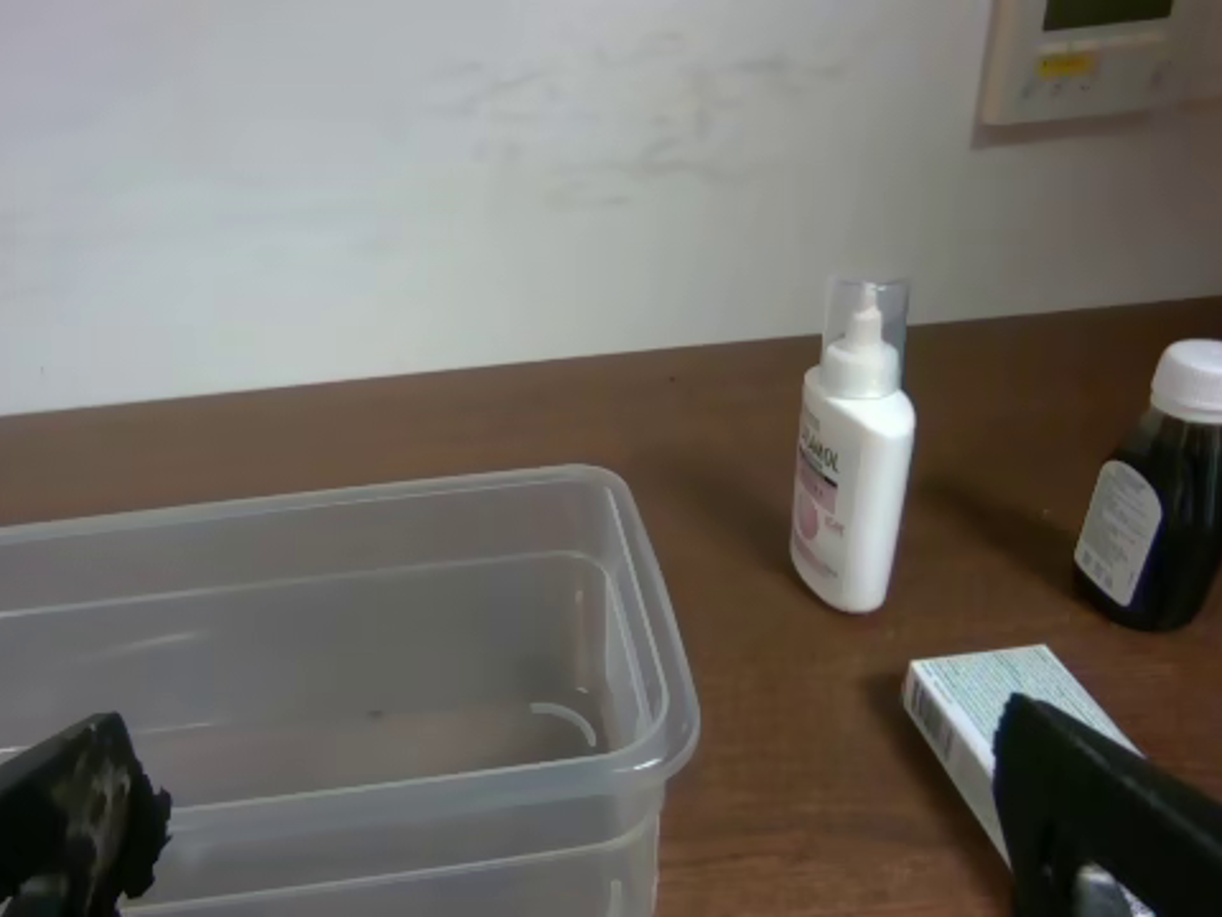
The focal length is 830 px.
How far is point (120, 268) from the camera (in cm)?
58.3
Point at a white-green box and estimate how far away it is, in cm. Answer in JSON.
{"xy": [966, 691], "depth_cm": 28.0}
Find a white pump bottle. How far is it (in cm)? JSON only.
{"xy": [854, 459], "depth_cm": 31.9}
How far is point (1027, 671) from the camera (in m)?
0.286
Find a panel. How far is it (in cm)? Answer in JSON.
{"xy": [1103, 59], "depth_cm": 53.2}
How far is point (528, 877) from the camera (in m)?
0.203
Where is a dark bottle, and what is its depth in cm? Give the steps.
Location: (1167, 497)
Edge pixels: (1126, 625), (1221, 342)
Apparent span = sqrt((1221 - 1126)**2 + (625 - 342)**2) = 299 px
Physical span ~ 11.6 cm
Distance = focal length * physical span / apparent span = 830 * 11.6 / 299 = 32.2 cm
